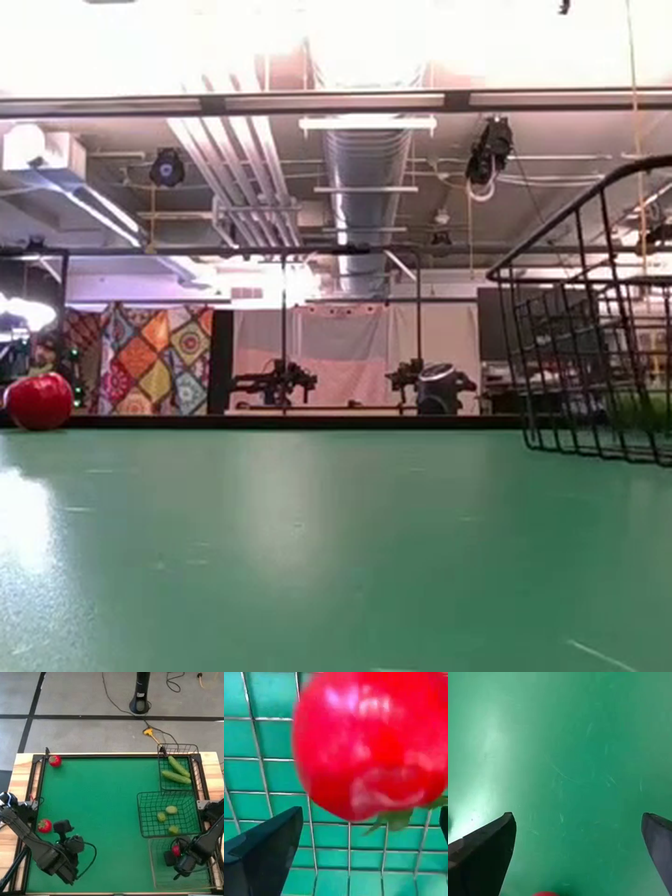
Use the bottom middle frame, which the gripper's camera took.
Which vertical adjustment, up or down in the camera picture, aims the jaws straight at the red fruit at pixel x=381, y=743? up
